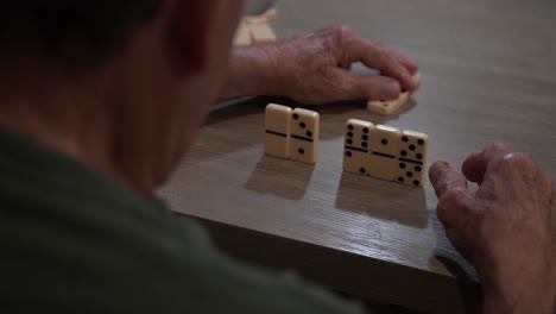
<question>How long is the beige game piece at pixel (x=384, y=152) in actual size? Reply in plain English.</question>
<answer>The longest measurement of the beige game piece at pixel (x=384, y=152) is around 0.046 m.</answer>
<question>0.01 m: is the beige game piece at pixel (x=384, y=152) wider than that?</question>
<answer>Yes</answer>
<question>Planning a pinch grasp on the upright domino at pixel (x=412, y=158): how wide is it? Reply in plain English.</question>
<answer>The real width of the upright domino at pixel (x=412, y=158) is roughly 0.024 m.</answer>
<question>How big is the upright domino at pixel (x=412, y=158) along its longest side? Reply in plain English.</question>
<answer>The length of the upright domino at pixel (x=412, y=158) is about 0.046 m.</answer>
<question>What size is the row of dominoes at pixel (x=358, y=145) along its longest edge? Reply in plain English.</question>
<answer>The length of the row of dominoes at pixel (x=358, y=145) is about 0.144 m.</answer>
